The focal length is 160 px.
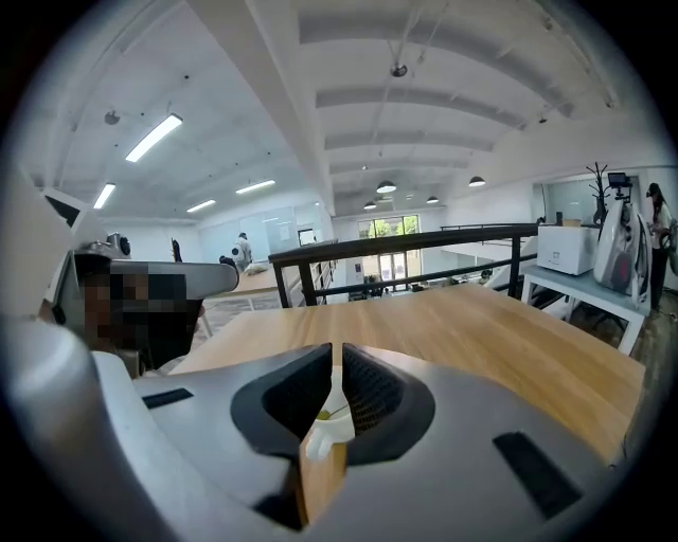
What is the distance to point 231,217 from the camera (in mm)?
4950

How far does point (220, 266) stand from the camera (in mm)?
122

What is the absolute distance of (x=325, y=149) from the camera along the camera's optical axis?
3.540m

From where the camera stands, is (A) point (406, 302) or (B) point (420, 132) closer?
(A) point (406, 302)

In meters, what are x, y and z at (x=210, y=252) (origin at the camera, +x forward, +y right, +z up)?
(5.121, -4.976, 0.617)

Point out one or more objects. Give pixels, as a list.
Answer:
- cup [332,427]

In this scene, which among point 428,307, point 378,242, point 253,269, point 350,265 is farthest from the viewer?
point 350,265

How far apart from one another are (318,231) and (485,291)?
5.164m

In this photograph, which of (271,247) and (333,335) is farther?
(271,247)

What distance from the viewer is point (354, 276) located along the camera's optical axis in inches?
277.02

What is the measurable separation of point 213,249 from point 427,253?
8.360 m

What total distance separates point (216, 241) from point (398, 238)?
6.596 metres

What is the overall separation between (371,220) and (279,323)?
6.325 meters

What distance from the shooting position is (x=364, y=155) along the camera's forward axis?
4.117m

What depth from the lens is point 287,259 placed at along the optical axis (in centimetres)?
75.3

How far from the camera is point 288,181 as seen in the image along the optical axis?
4.629 meters

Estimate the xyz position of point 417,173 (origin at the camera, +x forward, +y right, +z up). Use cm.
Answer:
(497.3, 280.2, 346.7)

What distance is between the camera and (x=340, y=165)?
4.621 m
